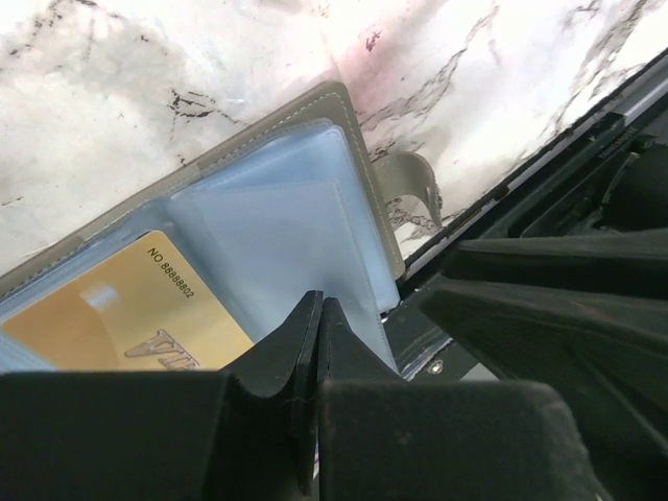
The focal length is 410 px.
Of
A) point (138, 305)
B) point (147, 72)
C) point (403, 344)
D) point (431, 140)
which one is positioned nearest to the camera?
point (147, 72)

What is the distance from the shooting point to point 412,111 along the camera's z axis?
0.566 ft

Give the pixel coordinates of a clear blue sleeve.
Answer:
(283, 219)

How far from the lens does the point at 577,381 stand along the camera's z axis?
9.4 centimetres

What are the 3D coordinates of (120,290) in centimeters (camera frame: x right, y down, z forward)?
(-7.1, 1.1, 13.3)

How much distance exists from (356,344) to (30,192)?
0.338ft

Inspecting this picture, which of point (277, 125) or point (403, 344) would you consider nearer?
point (277, 125)

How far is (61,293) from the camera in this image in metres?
0.12

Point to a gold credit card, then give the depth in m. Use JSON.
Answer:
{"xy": [116, 314], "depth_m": 0.136}

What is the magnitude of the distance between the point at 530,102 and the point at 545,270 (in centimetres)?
14.0

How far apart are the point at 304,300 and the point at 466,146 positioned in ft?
0.39

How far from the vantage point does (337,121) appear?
0.507 feet

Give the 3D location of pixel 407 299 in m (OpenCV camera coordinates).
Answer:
(0.041, 0.025, 0.240)

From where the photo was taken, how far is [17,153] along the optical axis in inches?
4.36

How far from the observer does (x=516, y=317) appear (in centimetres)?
9.4

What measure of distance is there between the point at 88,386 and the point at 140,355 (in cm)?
13.0

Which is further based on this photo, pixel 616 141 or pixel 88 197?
pixel 616 141

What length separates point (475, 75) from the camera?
0.18 m

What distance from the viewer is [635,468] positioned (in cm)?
9.8
